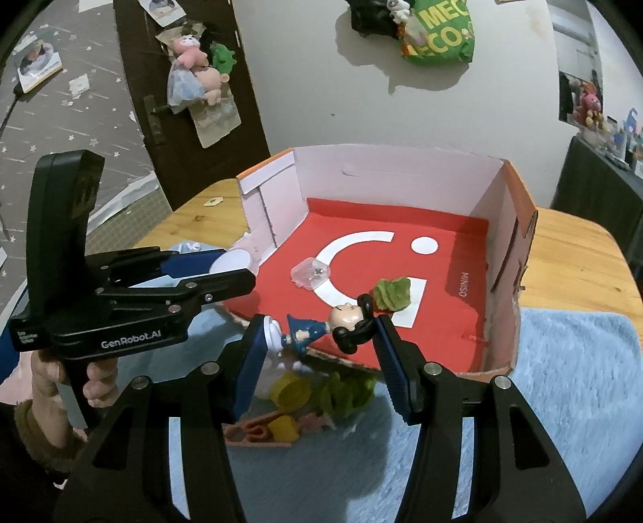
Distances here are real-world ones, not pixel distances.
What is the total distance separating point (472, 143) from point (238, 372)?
131.7 centimetres

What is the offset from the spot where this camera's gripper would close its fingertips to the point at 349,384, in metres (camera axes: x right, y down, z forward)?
(0.019, 0.046, 0.015)

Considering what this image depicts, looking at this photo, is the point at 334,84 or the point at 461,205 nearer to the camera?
the point at 461,205

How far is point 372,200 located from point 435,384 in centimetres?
28.2

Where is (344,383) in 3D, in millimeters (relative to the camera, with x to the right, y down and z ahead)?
(16, 81, 144)

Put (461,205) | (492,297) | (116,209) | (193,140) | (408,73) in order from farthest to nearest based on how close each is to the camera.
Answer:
(193,140), (408,73), (116,209), (461,205), (492,297)

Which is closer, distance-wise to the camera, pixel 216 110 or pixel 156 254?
pixel 156 254

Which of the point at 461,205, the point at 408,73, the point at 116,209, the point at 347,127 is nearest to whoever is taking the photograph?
the point at 461,205

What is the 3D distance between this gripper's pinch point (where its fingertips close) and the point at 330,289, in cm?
12.5

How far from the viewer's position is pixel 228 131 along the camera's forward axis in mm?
1269

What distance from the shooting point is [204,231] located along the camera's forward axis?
0.43 metres

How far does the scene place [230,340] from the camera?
22.9 centimetres

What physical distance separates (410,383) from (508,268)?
6.75 inches

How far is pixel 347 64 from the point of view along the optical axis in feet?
3.25

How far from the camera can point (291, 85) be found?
1214mm

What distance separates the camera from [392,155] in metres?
0.27

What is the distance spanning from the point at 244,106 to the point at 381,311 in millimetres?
1578

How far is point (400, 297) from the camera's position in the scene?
204 mm

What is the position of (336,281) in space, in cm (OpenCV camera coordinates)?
(1.8, 2.6, 26.2)

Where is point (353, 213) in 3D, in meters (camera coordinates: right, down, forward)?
(0.048, -0.061, 0.343)

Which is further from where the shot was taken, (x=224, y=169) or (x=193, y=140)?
(x=224, y=169)

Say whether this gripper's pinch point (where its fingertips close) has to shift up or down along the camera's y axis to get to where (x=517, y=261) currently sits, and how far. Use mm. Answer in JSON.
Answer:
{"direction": "up", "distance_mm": 33}

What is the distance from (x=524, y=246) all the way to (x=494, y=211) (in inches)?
4.85

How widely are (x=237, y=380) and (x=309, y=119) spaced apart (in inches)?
60.02

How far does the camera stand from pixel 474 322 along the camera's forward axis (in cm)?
18.2

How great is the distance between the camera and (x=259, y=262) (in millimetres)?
310

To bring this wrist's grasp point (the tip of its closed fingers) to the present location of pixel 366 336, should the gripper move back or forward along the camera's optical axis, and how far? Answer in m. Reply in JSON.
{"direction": "back", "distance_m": 0.024}
